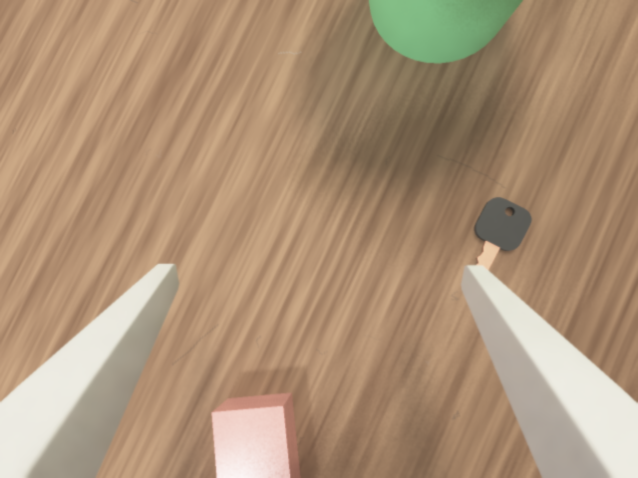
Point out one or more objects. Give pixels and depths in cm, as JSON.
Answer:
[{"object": "block", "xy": [256, 437], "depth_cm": 16.2}, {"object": "key", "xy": [500, 228], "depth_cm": 17.7}]

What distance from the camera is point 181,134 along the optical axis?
0.200 m

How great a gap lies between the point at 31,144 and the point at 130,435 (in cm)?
14.8

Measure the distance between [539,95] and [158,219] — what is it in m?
0.181

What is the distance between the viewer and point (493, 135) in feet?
0.606

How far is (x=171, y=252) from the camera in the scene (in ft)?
0.638

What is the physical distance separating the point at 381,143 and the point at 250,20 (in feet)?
0.289

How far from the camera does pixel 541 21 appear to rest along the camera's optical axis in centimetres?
18.8

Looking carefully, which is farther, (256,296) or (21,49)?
(21,49)

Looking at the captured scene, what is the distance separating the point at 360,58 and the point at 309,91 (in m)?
0.028

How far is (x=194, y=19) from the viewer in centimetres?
20.6

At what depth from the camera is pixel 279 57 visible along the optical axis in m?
0.199

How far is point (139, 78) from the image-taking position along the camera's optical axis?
206 millimetres

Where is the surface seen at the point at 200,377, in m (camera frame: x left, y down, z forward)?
(0.052, 0.062, 0.187)

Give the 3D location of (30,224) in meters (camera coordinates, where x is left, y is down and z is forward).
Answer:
(0.139, -0.007, 0.203)

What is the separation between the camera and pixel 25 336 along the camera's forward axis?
198 mm

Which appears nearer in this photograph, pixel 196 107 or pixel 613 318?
pixel 613 318
